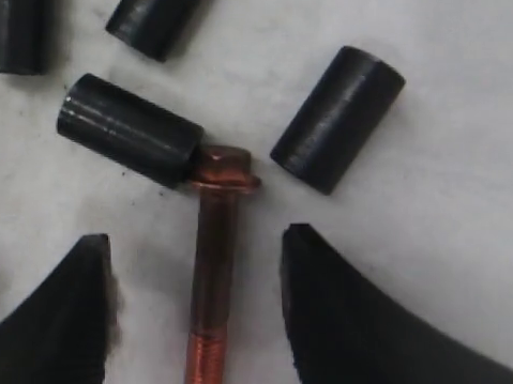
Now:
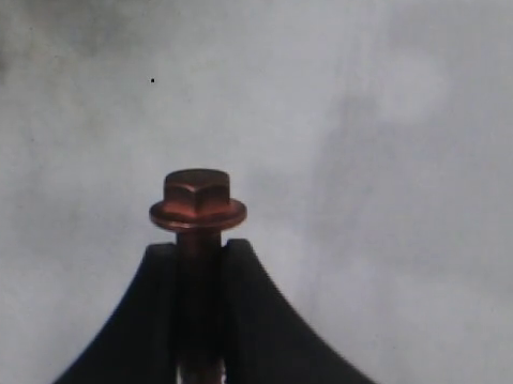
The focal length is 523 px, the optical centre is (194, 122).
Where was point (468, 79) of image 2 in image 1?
out of view
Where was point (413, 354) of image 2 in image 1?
out of view
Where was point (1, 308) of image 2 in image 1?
out of view
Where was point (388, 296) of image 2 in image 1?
out of view
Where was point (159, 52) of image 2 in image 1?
out of view
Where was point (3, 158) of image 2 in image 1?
out of view
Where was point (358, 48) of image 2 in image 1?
out of view
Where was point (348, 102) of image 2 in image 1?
out of view
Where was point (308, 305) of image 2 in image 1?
out of view
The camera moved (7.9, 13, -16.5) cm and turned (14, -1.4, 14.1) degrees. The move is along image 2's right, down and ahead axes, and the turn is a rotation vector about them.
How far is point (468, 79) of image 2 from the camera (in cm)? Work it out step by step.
Same point in image 1: out of view, so can't triangulate
Estimated depth ~ 26.3 cm
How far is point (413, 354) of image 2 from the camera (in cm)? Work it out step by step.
Same point in image 1: out of view, so can't triangulate
Estimated depth ~ 24.3 cm
